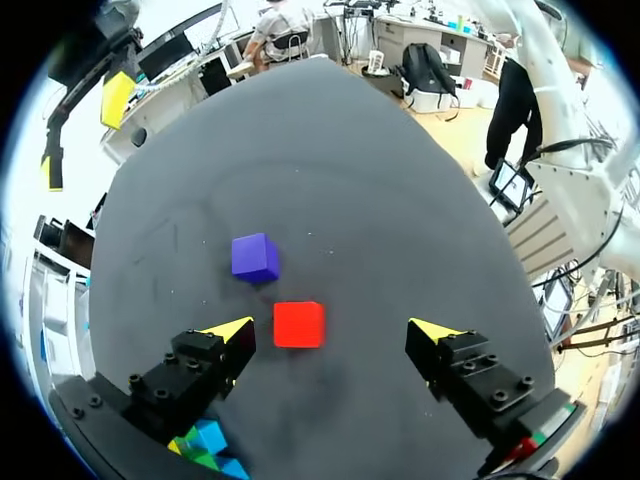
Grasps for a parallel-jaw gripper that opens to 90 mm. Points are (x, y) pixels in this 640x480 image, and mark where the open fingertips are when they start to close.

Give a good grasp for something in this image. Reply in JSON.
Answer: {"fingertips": [[241, 303], [284, 227]]}

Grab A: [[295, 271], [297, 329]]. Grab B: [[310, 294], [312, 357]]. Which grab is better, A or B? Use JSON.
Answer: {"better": "B", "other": "finger_hits_object"}

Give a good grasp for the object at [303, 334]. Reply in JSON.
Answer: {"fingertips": [[272, 325], [339, 325]]}

